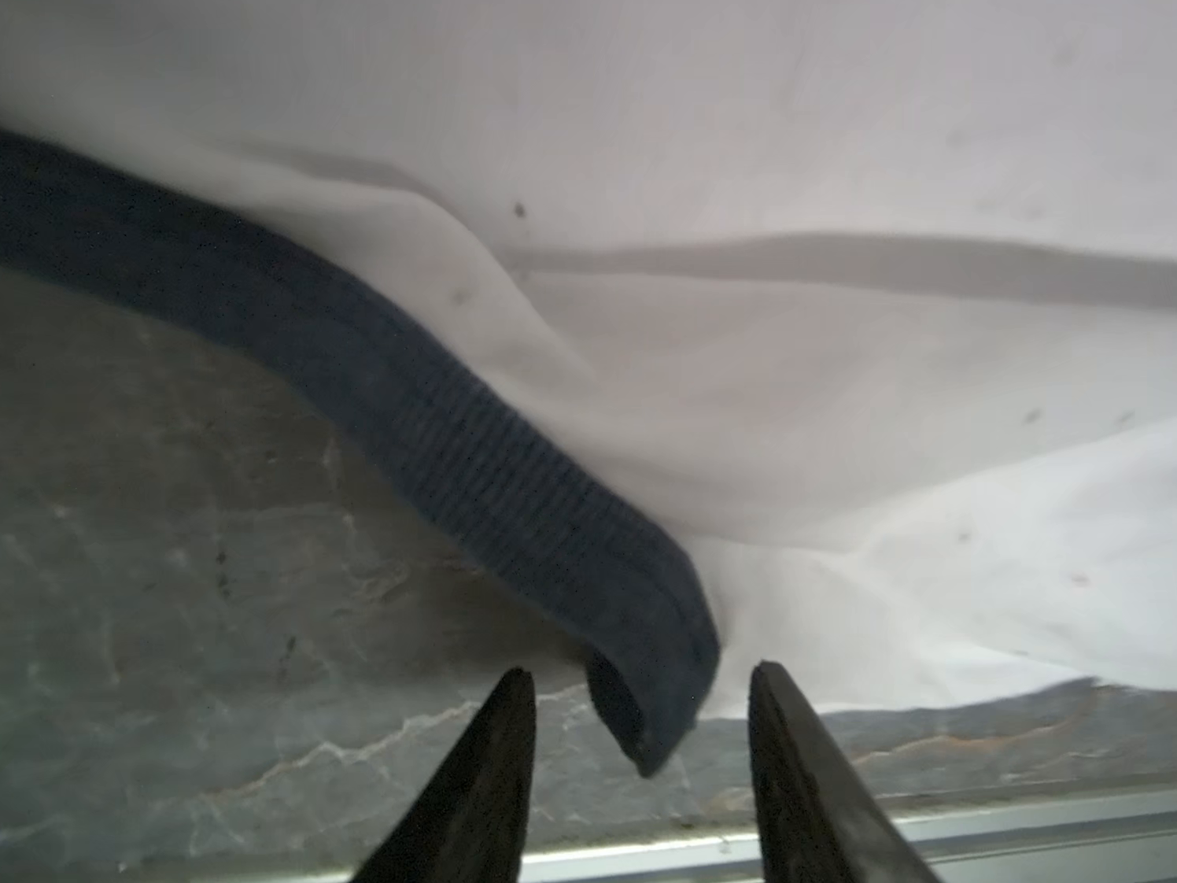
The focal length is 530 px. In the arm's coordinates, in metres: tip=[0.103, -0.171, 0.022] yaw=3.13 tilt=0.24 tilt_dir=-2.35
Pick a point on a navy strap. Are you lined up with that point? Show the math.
Navy strap: pixel (461, 444)
Where the gripper would land: (630, 669)
Error right in the picture ≈ -0.028 m
Error up in the picture ≈ 0.044 m
Picture right, in the arm's axes = (cos(yaw), sin(yaw)) = (cos(3.13), sin(3.13)) = (-1.000, 0.012)
Picture up, in the arm's axes = (-sin(yaw), cos(yaw)) = (-0.012, -1.000)
Move = error right × picture right + error up × picture up = -0.028 × (-1.000, 0.012) + 0.044 × (-0.012, -1.000) = (0.027, -0.044) m
New position = tip + move = (0.103, -0.171) + (0.027, -0.044) = (0.130, -0.215) m
Distance to move = √(0.027² + (-0.044)²) = 0.052 m
Lined up (within 0.02 m)? 0.052 ≥ 0.02, so no
